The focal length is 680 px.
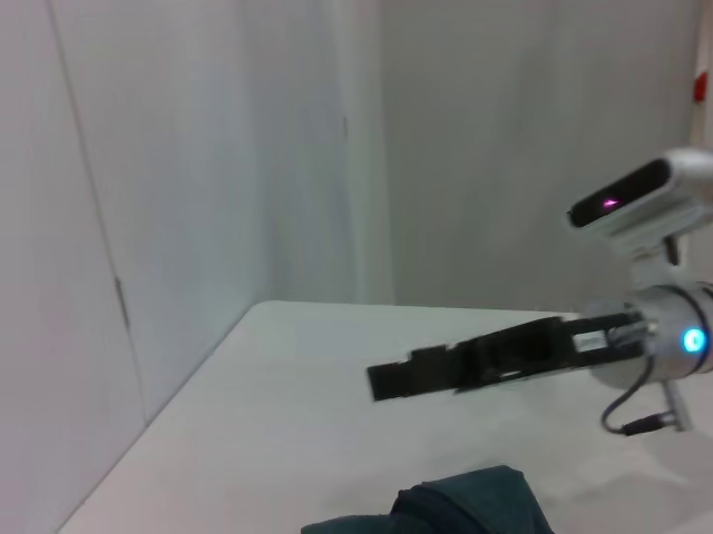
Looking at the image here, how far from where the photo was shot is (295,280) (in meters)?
0.954

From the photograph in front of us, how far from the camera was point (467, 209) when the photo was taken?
1.458 metres

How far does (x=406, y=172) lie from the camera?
145.2 cm

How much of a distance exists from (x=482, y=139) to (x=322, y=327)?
0.788 metres

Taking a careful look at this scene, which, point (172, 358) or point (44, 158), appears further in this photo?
point (172, 358)

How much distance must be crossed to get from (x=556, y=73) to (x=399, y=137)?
332 mm

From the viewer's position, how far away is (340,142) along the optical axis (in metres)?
1.121

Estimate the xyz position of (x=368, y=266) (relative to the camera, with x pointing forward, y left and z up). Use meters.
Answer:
(1.340, -0.037, 0.007)

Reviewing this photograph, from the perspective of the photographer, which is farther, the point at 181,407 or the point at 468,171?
the point at 468,171

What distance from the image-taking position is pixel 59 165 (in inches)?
18.75

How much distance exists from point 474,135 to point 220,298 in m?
0.843

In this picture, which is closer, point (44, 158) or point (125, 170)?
point (44, 158)

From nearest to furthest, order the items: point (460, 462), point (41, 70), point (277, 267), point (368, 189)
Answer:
point (41, 70) < point (460, 462) < point (277, 267) < point (368, 189)

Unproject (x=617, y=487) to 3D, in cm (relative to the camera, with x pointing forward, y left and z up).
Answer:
(49.9, -19.5, -15.9)

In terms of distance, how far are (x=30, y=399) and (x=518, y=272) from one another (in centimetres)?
118.7

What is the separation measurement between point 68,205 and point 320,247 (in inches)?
23.03

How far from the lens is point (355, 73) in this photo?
3.952 feet

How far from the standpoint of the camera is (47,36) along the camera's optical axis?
461mm

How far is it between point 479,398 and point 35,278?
14.95 inches

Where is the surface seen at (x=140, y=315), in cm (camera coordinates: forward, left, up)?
(58.2, 17.8, -3.9)

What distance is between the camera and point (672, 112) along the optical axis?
134.6cm

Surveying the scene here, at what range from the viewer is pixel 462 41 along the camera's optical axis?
1.356 metres

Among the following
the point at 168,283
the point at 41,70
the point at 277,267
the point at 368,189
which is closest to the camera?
the point at 41,70
